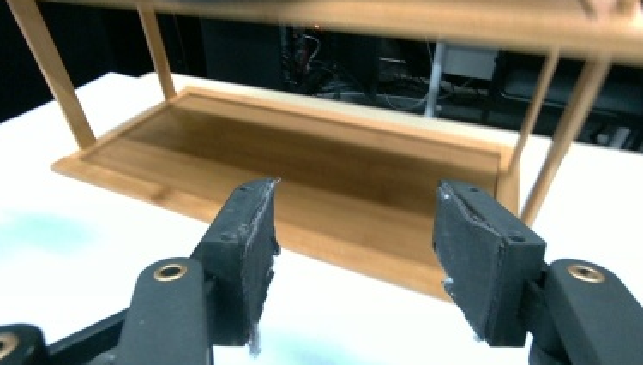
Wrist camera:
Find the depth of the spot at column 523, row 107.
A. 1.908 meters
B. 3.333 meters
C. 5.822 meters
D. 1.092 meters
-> D
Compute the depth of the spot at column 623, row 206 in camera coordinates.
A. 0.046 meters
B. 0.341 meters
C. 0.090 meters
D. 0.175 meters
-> B
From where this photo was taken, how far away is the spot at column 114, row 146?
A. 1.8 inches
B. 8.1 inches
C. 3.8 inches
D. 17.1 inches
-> D
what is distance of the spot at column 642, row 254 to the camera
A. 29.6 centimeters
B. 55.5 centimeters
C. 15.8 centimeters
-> A
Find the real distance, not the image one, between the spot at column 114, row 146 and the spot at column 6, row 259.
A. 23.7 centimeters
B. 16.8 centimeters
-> B
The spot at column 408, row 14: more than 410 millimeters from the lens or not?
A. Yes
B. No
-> B
